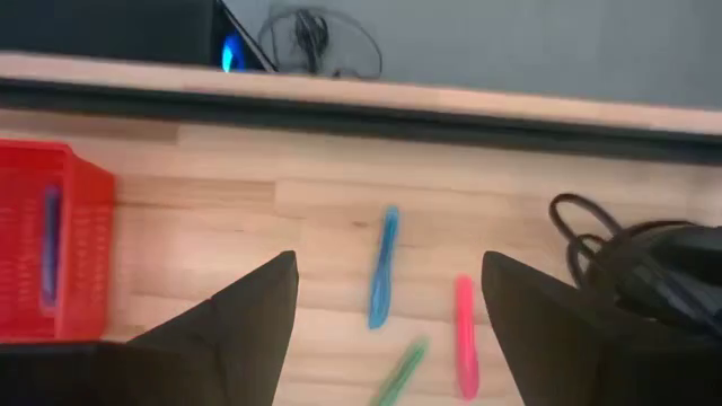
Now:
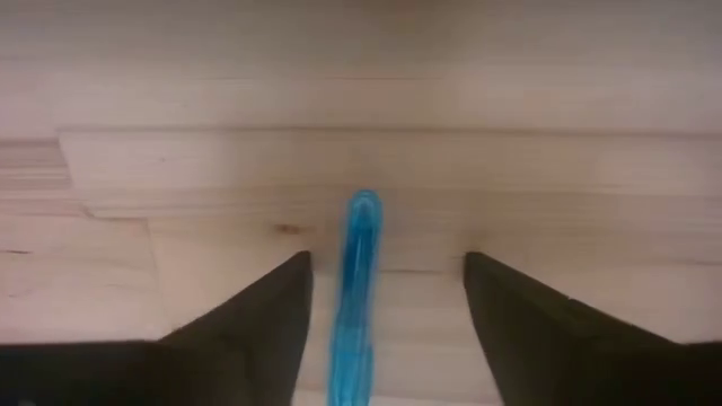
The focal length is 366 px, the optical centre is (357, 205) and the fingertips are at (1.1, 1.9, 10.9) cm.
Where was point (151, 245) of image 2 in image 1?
[299, 229]
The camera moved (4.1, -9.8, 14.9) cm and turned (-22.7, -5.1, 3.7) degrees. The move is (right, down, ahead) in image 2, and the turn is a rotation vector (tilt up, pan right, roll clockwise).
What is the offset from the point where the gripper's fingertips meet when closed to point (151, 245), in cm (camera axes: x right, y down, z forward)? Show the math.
In image 1: (299, 229)
Lens distortion: small
Without the rotation = (299, 229) rotated by (22.7, 5.1, -3.7) degrees = (327, 83)
Parallax in x = 327 - 151 = 176 px
Pixels from centre = 327 - 357 = -30 px
Depth = (focal length * move right - pixels from centre * move ahead) / parallax = (366 * 4.1 - (-30) * 14.9) / 176 = (1500.6 - (-447)) / 176 = 1947.6 / 176 = 11.1 cm
Right of the camera = (x - centre x) * depth / focal length = (151 - 357) * 11.1 / 366 = -6.2 cm
Down from the camera = (y - centre y) * depth / focal length = (245 - 205) * 11.1 / 366 = 1.2 cm
Offset = (right, down, depth) - fingertips = (-6.2, 1.2, 11.1) - (1.1, 1.9, 10.9) = (-7.3, -0.7, 0.2) cm
Would the fingertips close on that exact spot? no
